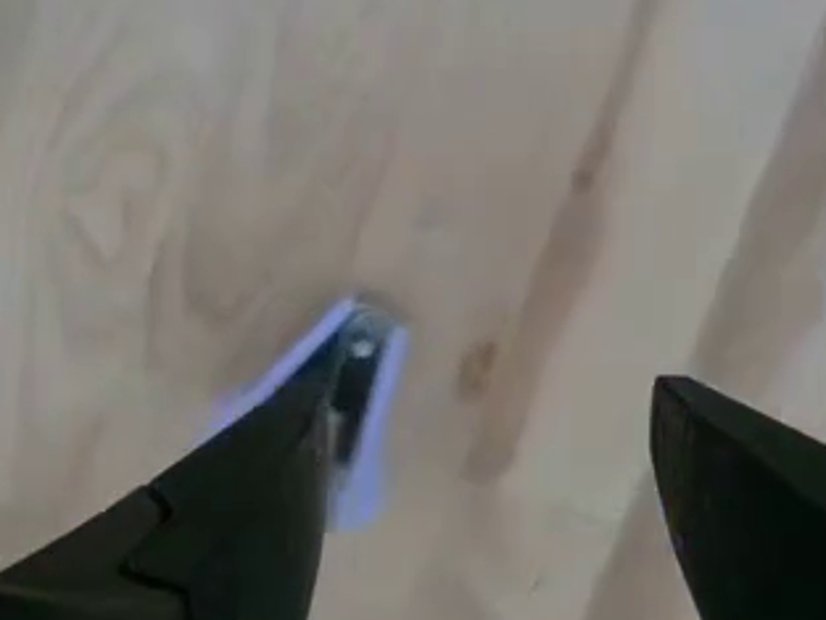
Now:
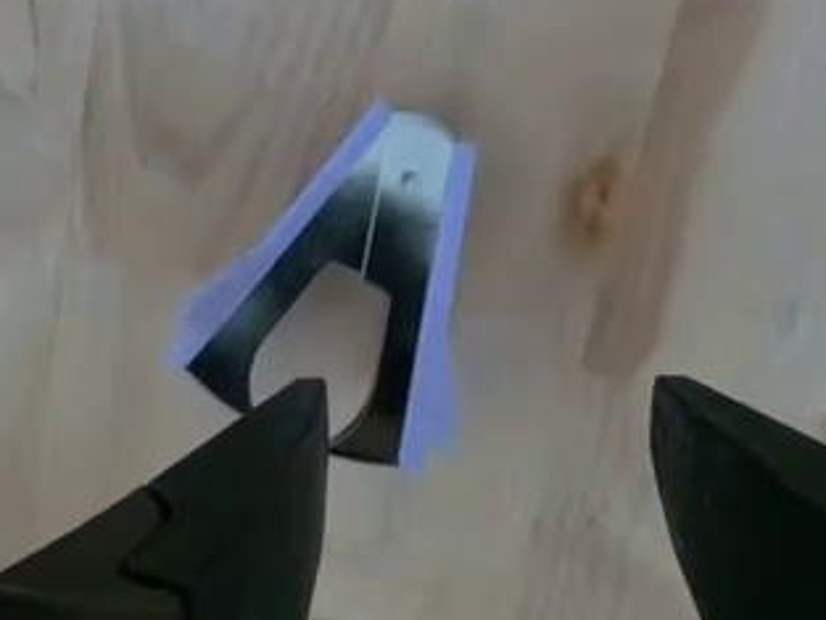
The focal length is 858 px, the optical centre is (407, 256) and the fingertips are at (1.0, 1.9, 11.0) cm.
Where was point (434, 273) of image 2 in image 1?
[372, 405]
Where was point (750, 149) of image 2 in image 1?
[581, 345]
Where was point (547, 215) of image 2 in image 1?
[448, 374]
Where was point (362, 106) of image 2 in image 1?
[335, 297]
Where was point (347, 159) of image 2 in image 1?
[322, 330]
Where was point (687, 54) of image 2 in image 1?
[545, 283]
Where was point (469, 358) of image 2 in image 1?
[391, 461]
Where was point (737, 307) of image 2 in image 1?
[567, 444]
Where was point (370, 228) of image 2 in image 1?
[333, 375]
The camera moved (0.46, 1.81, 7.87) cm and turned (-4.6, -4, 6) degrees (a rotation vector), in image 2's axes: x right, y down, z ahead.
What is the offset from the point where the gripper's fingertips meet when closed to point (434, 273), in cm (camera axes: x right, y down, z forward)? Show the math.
Match in image 1: (372, 405)
Lens distortion: small
Without the rotation = (372, 405) rotated by (4.6, 4, -6) degrees = (444, 335)
Shift in y = 335 - 273 = 62 px
Pixels from centre = 335 - 256 = 79 px
Depth = (focal length * move down - pixels from centre * move ahead) / shift = (858 * 1.81 - 79 * 7.87) / 62 = (1552.98 - 621.73) / 62 = 931.25 / 62 = 15.0 cm
Right of the camera = (x - centre x) * depth / focal length = (434 - 407) * 15.0 / 858 = 0.5 cm
Down from the camera = (y - centre y) * depth / focal length = (273 - 256) * 15.0 / 858 = 0.3 cm
From the fingertips = (right, down, depth) - fingertips = (0.5, 0.3, 15.0) - (1.0, 1.9, 11.0) = (-0.5, -1.6, 4.0) cm
Would the fingertips close on that exact spot? no
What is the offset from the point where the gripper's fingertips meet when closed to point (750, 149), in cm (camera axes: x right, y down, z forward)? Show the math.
Match in image 1: (581, 345)
Lens distortion: small
Without the rotation = (581, 345) rotated by (4.6, 4, -6) degrees = (648, 255)
Shift in y = 255 - 149 = 106 px
Pixels from centre = 255 - 256 = -1 px
Depth = (focal length * move down - pixels from centre * move ahead) / shift = (858 * 1.81 - (-1) * 7.87) / 106 = (1552.98 - (-7.87)) / 106 = 1560.85 / 106 = 14.7 cm
Right of the camera = (x - centre x) * depth / focal length = (750 - 407) * 14.7 / 858 = 5.9 cm
Down from the camera = (y - centre y) * depth / focal length = (149 - 256) * 14.7 / 858 = -1.8 cm
From the fingertips = (right, down, depth) - fingertips = (5.9, -1.8, 14.7) - (1.0, 1.9, 11.0) = (4.9, -3.7, 3.7) cm
Would the fingertips close on that exact spot? no
